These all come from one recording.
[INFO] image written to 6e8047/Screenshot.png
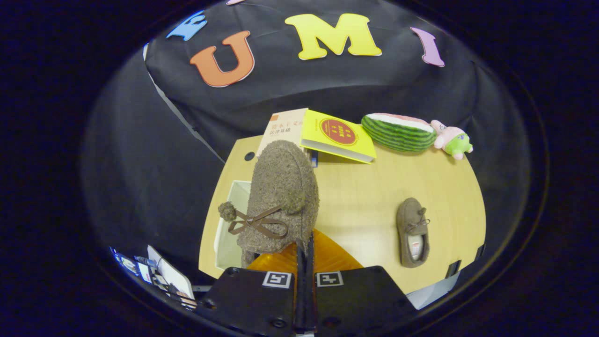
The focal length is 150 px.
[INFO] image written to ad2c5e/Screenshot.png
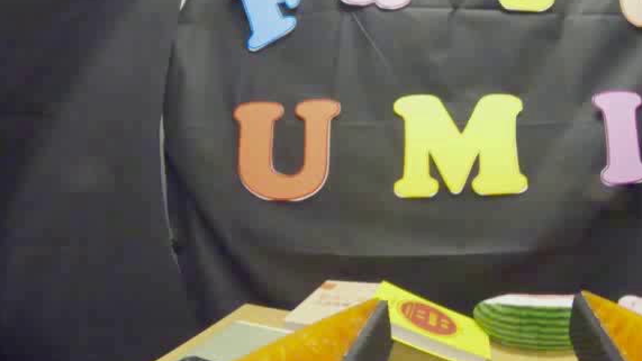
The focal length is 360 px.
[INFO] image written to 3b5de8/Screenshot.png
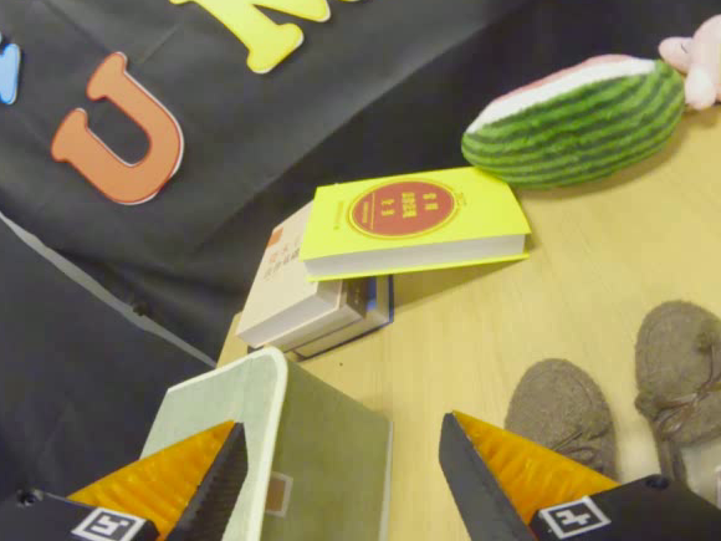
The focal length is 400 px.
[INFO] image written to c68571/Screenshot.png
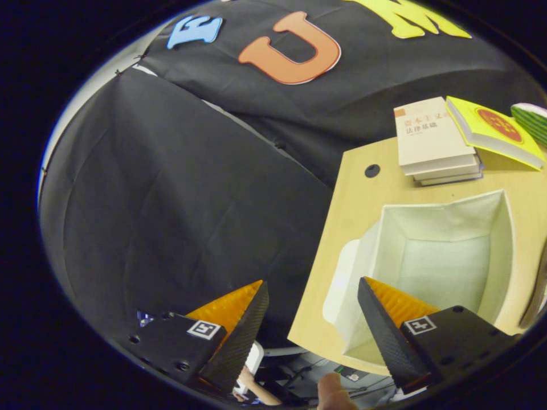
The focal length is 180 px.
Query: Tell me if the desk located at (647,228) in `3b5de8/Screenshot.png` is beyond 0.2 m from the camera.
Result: yes
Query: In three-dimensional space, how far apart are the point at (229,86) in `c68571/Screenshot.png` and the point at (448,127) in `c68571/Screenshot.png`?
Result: 0.775 m
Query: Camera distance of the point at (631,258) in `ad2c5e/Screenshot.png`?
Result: 0.664 m
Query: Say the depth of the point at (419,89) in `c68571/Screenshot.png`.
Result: 0.309 m
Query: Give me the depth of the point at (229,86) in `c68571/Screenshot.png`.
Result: 0.593 m
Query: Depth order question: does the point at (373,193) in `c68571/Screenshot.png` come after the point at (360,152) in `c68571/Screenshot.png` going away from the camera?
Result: no
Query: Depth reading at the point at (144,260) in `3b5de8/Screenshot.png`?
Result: 0.885 m
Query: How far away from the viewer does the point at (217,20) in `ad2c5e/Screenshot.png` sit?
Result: 1.123 m
